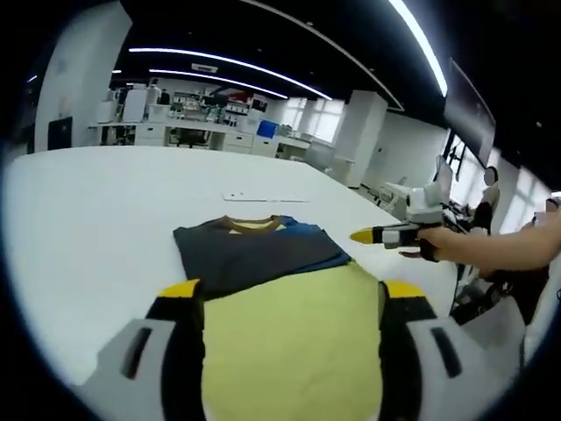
Which one is less deep in the scene, pixel (257, 226) or pixel (422, 189)? pixel (422, 189)
Pixel (291, 280) is how far from the camera (m)? 0.289
Does the camera see pixel (221, 142) from a shorter distance than pixel (236, 180)? Nope.
